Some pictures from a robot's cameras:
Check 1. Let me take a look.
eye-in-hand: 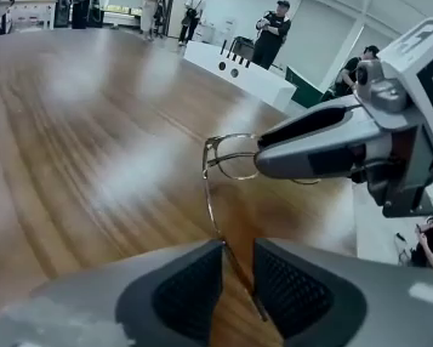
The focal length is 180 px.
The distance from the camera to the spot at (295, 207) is 211 mm.
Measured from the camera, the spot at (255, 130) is 324 mm away.
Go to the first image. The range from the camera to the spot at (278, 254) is 90 mm.
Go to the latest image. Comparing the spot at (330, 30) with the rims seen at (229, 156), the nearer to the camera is the rims seen at (229, 156).
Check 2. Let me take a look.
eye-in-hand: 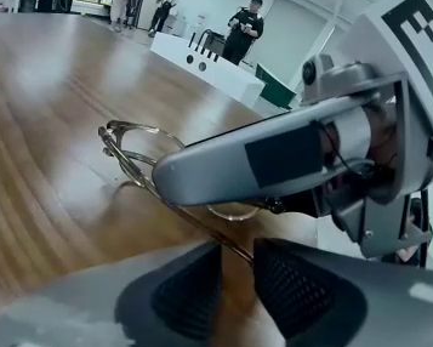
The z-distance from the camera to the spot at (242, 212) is 175 mm.
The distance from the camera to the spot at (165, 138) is 198 mm.
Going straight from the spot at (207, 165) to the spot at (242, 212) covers 91 mm.
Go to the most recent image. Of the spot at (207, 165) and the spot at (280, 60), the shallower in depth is the spot at (207, 165).
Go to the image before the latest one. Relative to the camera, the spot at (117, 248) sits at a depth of 118 mm.
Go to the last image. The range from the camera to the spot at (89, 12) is 3210 mm.
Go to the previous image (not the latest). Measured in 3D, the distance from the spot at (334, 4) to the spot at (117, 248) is 5275 mm.
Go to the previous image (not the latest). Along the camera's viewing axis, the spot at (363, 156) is 106 mm out.
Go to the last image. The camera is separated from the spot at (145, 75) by 307 mm.
